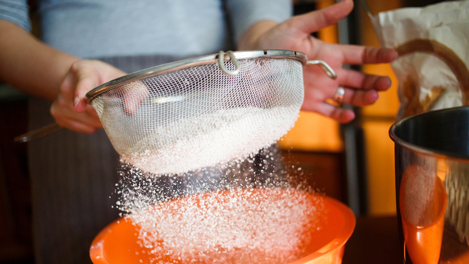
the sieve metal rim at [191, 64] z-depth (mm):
420
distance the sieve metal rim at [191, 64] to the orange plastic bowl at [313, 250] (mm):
220
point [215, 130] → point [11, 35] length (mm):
349
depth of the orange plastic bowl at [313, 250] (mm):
483
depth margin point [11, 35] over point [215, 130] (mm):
174
